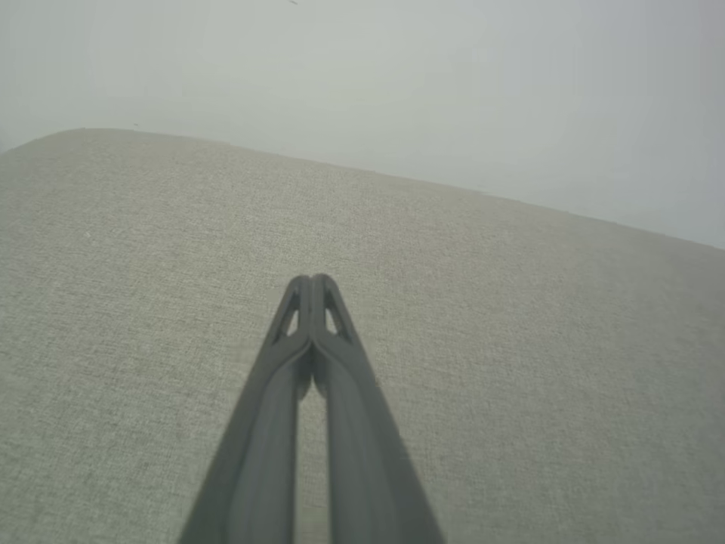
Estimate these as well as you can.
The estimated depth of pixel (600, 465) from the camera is 8.7 in.
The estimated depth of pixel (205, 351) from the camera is 8.3 in.
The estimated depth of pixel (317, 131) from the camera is 25.0 in.
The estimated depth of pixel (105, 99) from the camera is 24.1 in.
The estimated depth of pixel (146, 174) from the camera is 13.9 in.
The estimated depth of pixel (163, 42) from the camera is 21.8 in.
